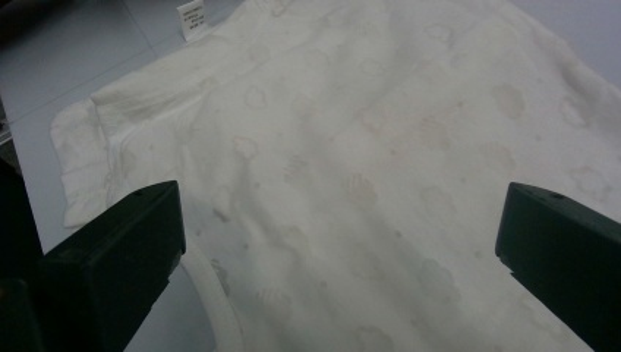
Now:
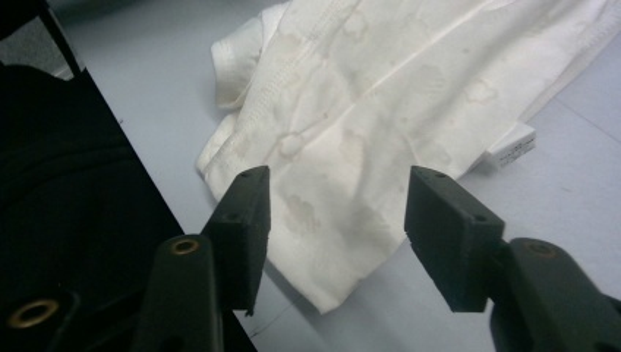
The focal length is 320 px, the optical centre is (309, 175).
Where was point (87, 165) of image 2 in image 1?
out of view
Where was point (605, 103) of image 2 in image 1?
out of view
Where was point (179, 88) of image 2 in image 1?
hidden
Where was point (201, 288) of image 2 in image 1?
on the gripper
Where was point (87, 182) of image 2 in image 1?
out of view
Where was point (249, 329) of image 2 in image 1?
out of view
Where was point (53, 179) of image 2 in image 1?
out of view
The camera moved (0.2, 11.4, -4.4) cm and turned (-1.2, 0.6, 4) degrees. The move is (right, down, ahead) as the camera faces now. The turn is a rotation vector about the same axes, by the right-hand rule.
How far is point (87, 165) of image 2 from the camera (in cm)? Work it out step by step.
Same point in image 1: out of view, so can't triangulate
Depth by eye ≈ 21.8 cm
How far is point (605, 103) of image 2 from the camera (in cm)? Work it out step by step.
Same point in image 1: out of view, so can't triangulate
Depth by eye ≈ 16.6 cm
